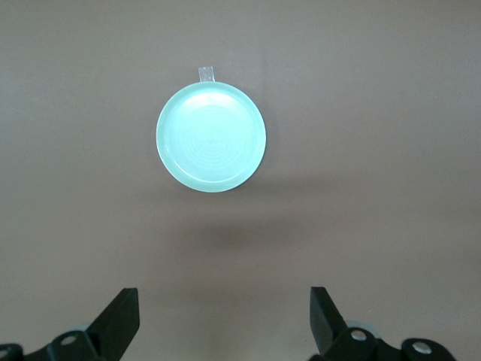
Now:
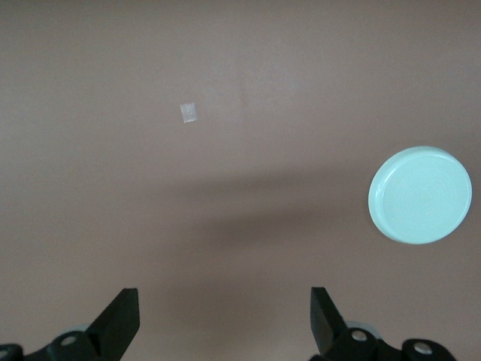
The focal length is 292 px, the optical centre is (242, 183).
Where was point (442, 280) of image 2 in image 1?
[450, 265]
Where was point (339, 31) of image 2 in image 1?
[367, 2]
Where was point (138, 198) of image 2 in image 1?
[148, 163]
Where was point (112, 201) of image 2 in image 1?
[120, 165]
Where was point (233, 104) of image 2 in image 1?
[253, 70]
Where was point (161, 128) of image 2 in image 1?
[176, 91]
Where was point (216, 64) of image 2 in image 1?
[238, 27]
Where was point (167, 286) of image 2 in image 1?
[171, 257]
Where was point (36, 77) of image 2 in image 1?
[48, 27]
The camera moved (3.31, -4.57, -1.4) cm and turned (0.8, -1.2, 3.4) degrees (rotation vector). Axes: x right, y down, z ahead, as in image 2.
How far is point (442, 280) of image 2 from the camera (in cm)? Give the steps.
Match in image 1: (450, 265)
Lens distortion: small
Without the rotation = (450, 265) rotated by (-0.8, 1.2, -3.4) degrees = (465, 258)
Disparity in x = 465 − 442 = 23 px
Pixels from centre = 465 − 242 = 223 px
Depth = (focal length × move right − pixels from centre × move ahead) / disparity = (292 × 3.31 − 223 × (-1.4)) / 23 = (966.52 − (-312.2)) / 23 = 1278.72 / 23 = 55.6 cm
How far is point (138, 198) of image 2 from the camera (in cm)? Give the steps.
Match in image 1: (148, 163)
Lens distortion: small
Without the rotation = (148, 163) rotated by (-0.8, 1.2, -3.4) degrees = (154, 173)
Disparity in y = 173 − 198 = -25 px
Pixels from centre = 173 − 183 = -10 px
Depth = (focal length × move down − pixels from centre × move ahead) / disparity = (292 × (-4.57) − (-10) × (-1.4)) / (-25) = (-1334.44 − 14) / (-25) = -1348.44 / (-25) = 53.9 cm
